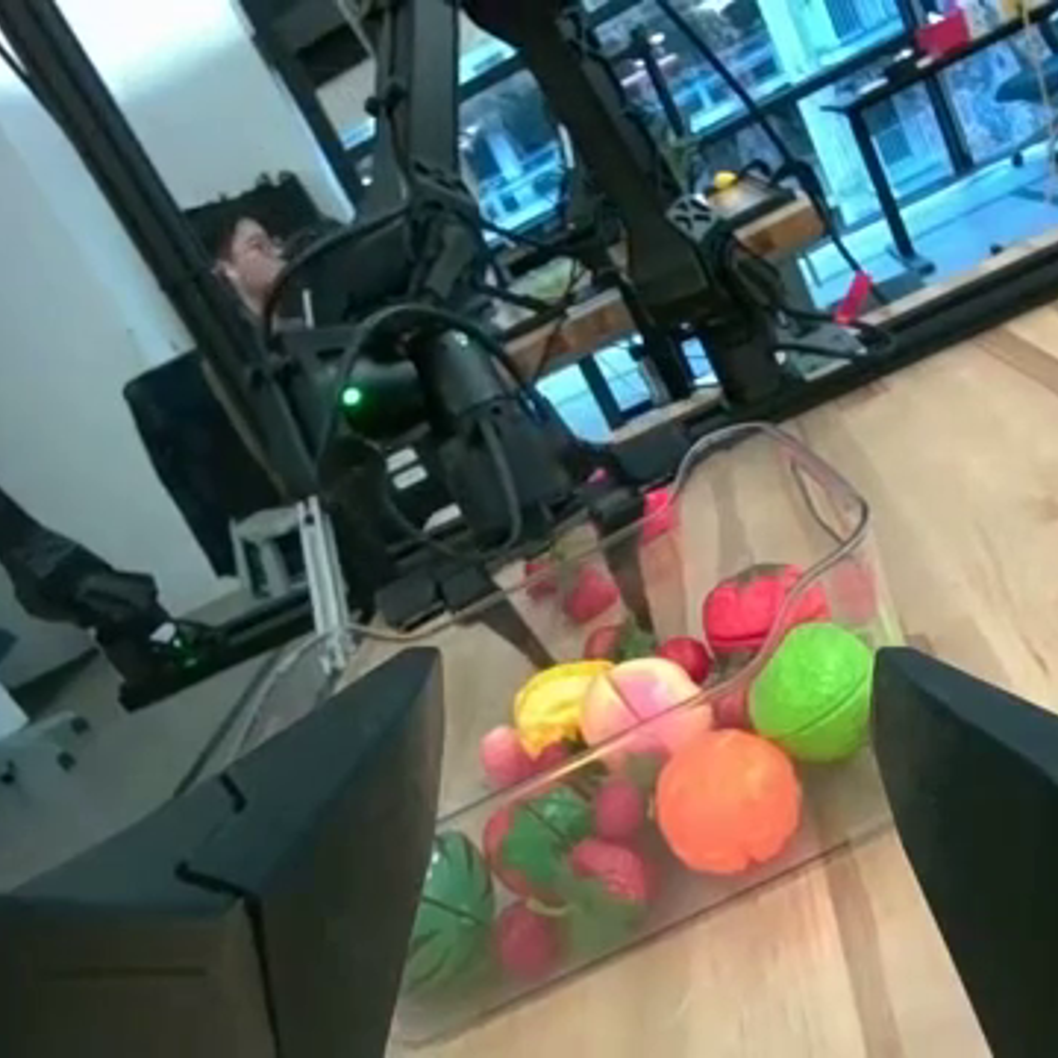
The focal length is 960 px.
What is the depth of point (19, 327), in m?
3.771
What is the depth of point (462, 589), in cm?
48.1
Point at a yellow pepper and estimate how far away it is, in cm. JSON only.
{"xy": [548, 703], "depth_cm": 37.2}
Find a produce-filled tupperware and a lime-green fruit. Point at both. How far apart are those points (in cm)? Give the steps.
Produce-filled tupperware: at (659, 774), depth ≈ 30.7 cm
Lime-green fruit: at (809, 709), depth ≈ 30.2 cm
Offset across the image ≈ 5.2 cm
Depth offset = 30.7 - 30.2 = 0.5 cm
Straight-line distance = sqrt(offset across the image^2 + depth offset^2) = sqrt(5.2^2 + 0.5^2) = 5.2 cm
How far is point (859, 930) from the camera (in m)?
0.298
